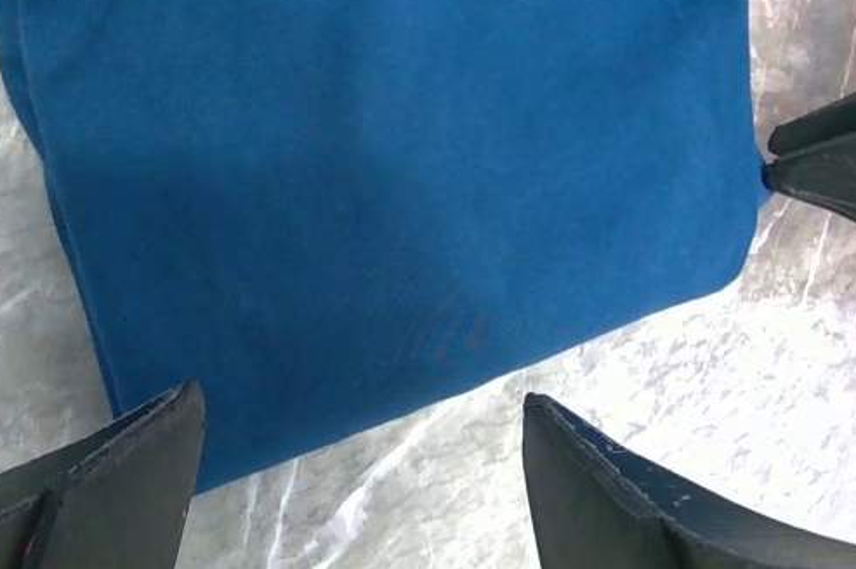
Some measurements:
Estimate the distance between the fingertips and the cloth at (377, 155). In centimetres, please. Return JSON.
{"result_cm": 8.4}
